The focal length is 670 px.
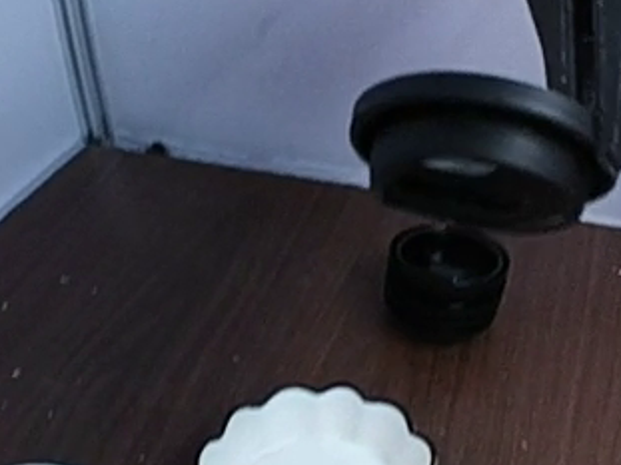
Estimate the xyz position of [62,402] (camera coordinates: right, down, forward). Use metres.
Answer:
(-0.180, 0.127, 0.461)

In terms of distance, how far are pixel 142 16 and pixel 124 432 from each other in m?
0.478

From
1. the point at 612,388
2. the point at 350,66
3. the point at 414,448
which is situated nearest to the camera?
the point at 414,448

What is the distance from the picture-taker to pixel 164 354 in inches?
19.67

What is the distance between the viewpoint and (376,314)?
20.67 inches

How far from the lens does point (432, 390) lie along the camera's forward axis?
1.505 ft

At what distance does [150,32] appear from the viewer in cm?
72.7

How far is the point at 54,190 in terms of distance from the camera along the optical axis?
696 millimetres

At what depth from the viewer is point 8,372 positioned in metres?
0.483

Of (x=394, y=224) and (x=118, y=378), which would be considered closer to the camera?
(x=118, y=378)

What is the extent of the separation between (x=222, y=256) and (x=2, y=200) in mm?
288

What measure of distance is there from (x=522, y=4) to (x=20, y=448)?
1.828ft

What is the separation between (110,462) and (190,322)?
14.1cm

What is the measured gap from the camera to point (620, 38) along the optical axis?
0.169 metres

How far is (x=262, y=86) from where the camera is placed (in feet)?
2.370

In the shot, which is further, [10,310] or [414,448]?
[10,310]

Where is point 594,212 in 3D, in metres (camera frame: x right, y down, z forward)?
(0.304, -0.018, 0.677)

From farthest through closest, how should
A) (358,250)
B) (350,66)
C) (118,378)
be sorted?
1. (350,66)
2. (358,250)
3. (118,378)

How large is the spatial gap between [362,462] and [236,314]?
0.574 ft

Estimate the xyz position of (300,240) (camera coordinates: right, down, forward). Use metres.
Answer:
(-0.009, 0.007, 0.604)

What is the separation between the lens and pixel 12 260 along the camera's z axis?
1.965 ft

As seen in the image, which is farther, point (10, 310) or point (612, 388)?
point (10, 310)

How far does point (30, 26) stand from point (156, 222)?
0.280 meters
